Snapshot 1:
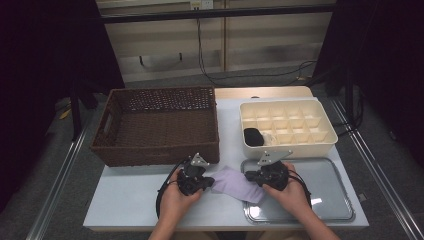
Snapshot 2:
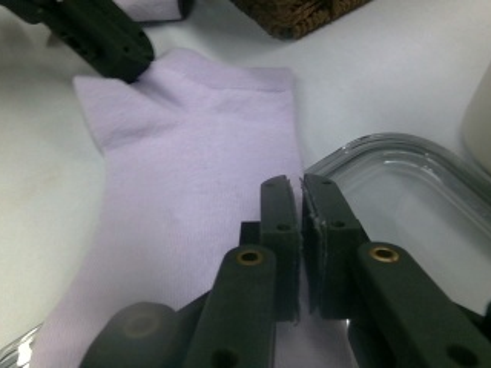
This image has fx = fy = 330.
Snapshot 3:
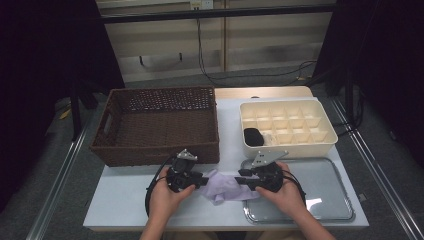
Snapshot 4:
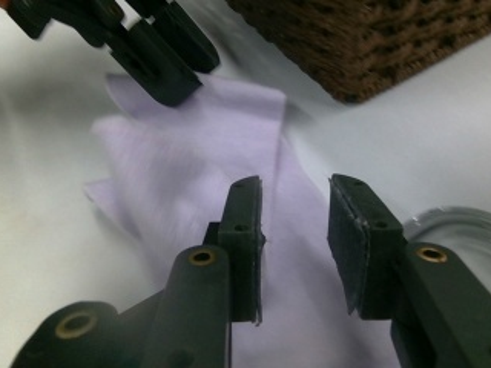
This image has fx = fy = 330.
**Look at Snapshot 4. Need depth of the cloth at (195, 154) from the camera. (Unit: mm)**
167

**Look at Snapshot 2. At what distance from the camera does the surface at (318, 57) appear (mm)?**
163

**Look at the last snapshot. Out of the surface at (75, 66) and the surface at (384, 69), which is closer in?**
surface at (384, 69)

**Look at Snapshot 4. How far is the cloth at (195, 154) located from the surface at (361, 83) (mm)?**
91

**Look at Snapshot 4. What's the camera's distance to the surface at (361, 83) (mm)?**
166

